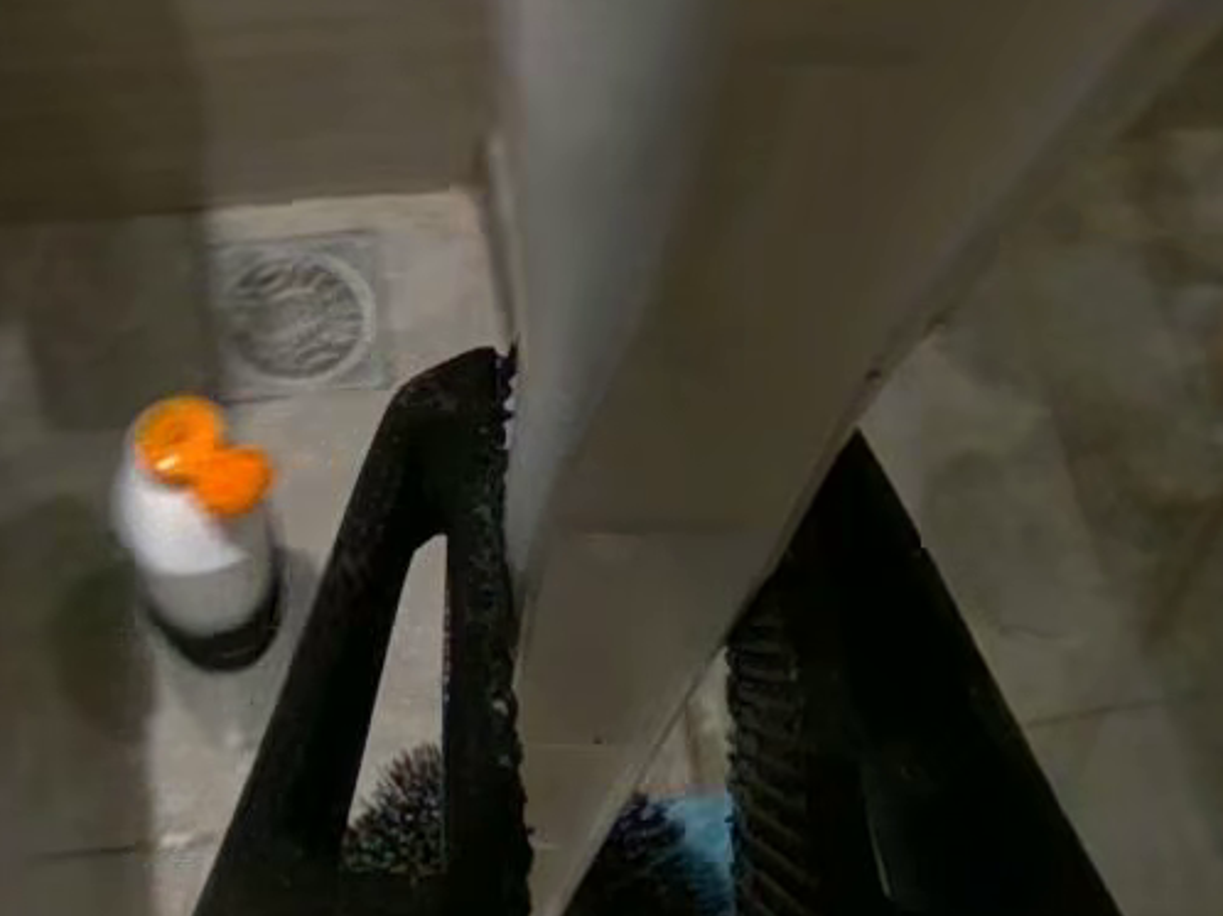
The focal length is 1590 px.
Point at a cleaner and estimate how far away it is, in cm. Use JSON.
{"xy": [192, 485], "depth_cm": 57.9}
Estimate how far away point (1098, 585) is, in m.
0.833
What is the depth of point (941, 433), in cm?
86.4
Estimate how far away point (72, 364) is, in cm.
87.7
